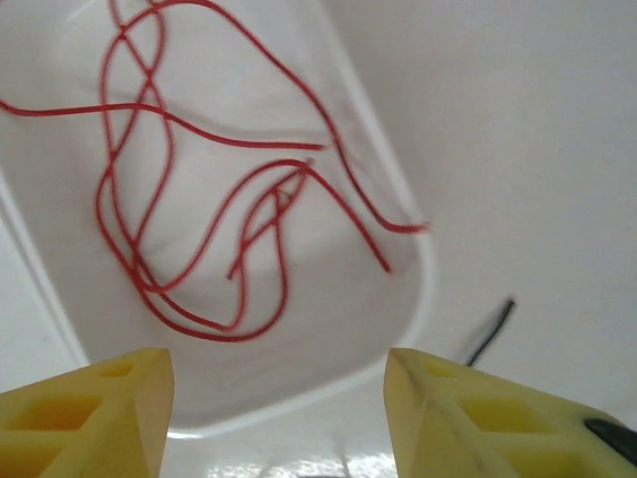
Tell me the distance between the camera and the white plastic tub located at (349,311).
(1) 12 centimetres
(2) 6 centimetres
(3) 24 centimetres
3
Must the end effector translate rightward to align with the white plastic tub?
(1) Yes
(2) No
1
